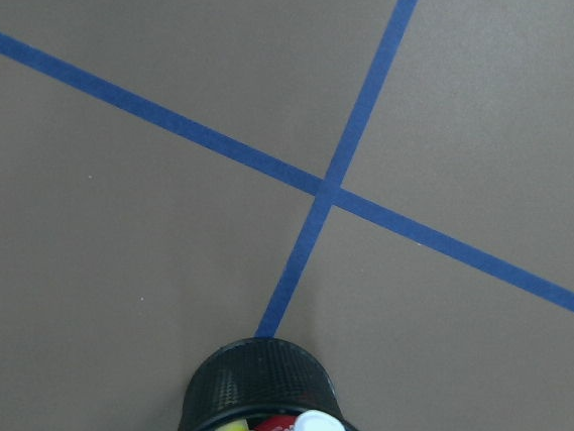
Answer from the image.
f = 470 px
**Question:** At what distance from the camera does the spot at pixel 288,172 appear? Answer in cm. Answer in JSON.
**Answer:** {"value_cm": 24.9}

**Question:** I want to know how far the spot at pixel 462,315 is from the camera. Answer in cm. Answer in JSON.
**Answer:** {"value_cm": 25.9}

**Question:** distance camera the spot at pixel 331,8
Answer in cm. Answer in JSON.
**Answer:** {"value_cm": 25.1}

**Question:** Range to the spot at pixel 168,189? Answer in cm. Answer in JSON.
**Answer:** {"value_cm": 24.4}

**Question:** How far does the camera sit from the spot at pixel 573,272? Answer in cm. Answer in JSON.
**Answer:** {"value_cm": 26.4}

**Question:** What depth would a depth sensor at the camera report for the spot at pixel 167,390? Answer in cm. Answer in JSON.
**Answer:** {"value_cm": 24.5}

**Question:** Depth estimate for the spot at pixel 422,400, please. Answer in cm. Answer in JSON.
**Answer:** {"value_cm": 25.7}

